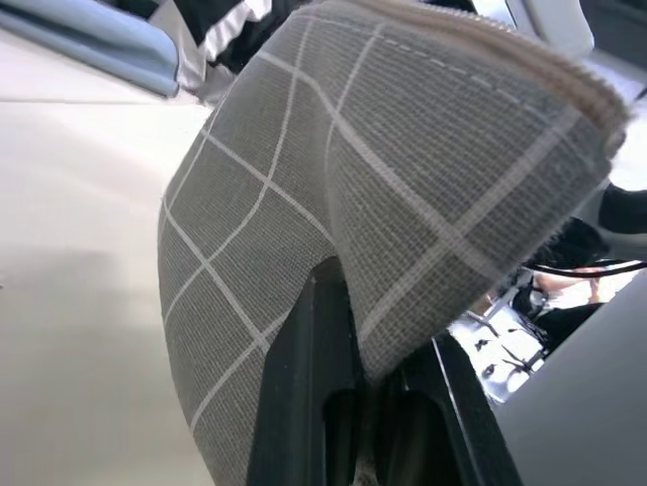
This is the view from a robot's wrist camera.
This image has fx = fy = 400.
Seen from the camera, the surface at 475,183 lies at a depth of 5.9 cm.
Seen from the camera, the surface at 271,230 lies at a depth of 11.3 cm.
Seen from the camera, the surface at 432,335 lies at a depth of 6.0 cm.
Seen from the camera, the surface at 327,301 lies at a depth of 6.5 cm.
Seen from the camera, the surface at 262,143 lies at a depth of 12.8 cm.
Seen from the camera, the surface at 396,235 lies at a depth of 6.3 cm.
